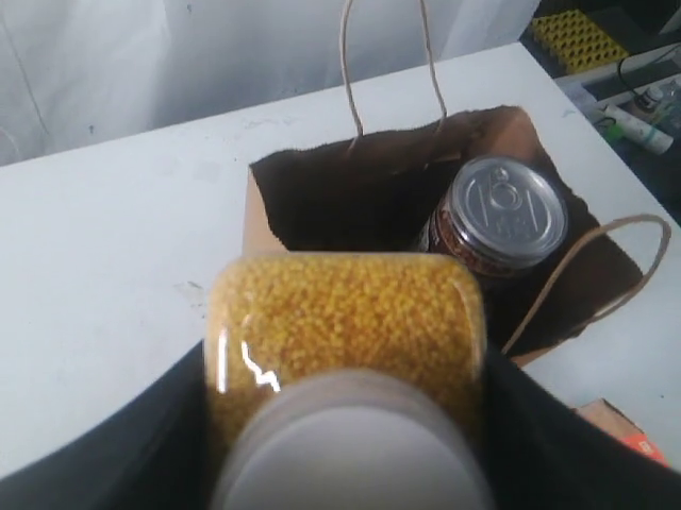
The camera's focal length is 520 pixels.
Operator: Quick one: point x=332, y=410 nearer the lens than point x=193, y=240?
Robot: yes
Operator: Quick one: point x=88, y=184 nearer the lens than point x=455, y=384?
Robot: no
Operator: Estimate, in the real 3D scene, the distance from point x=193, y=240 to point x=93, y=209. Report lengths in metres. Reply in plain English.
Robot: The direct distance between point x=193, y=240 and point x=93, y=209 works out to 0.114 metres.
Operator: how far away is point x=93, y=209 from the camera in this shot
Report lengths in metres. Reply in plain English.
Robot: The picture puts point x=93, y=209 at a depth of 0.588 metres.
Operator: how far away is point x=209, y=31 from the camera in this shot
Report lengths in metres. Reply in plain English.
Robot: Along the camera's viewing axis, point x=209, y=31 is 0.651 metres out.
